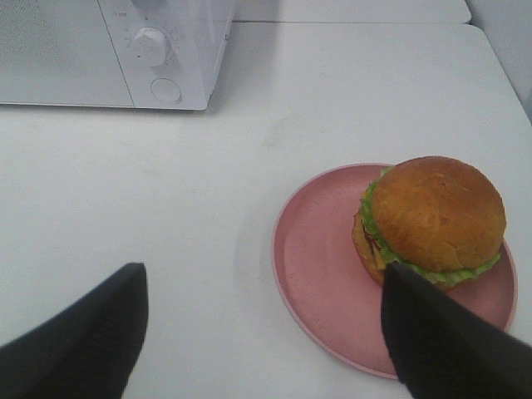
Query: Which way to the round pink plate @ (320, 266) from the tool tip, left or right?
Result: right
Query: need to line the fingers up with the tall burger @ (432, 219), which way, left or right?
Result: right
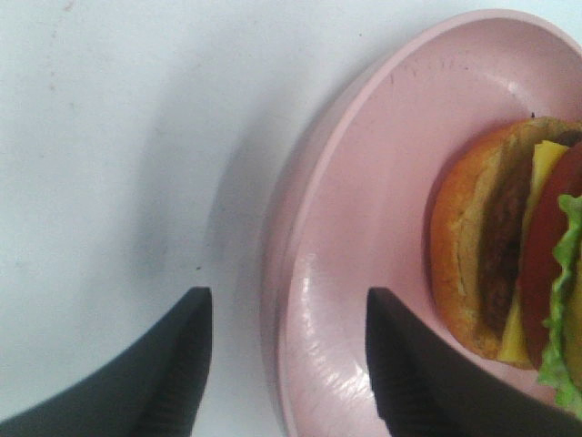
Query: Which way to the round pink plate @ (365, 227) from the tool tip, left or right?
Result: right
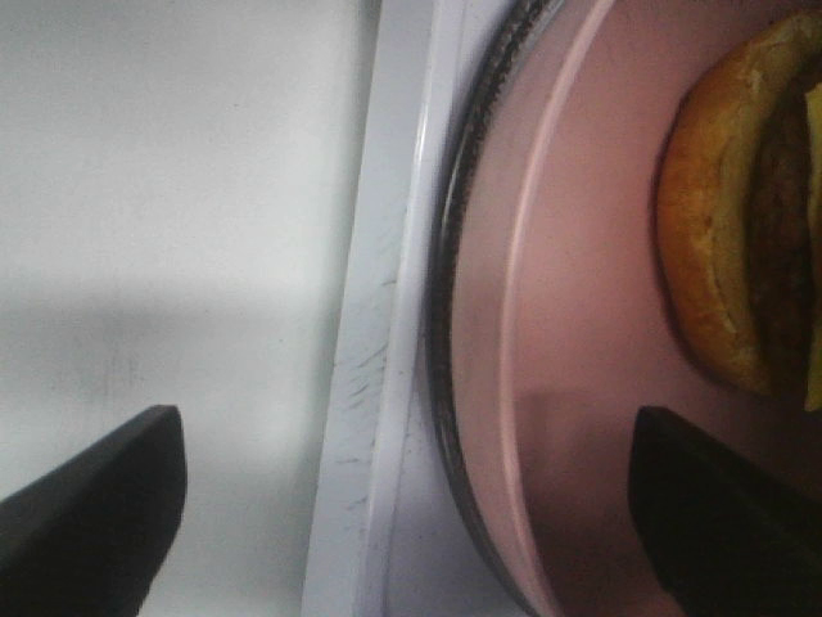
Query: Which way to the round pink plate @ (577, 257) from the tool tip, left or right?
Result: right
